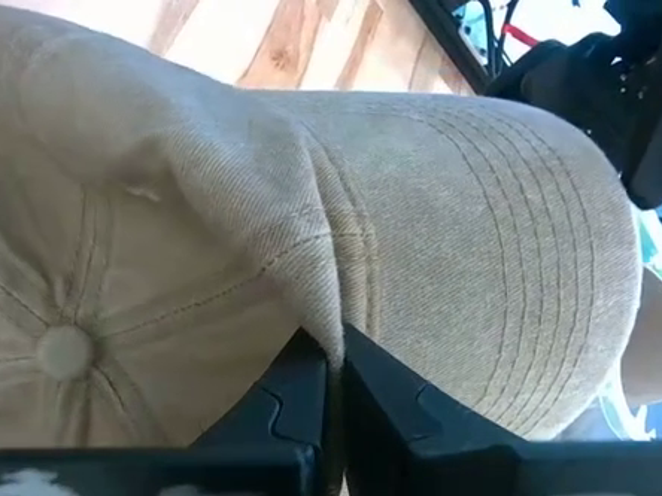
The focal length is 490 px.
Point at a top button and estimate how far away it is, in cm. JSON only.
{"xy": [64, 344], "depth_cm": 13.7}
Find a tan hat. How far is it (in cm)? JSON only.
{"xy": [108, 215], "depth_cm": 12.9}
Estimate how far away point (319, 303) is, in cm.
9.2
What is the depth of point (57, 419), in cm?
13.7
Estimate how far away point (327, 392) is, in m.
0.08
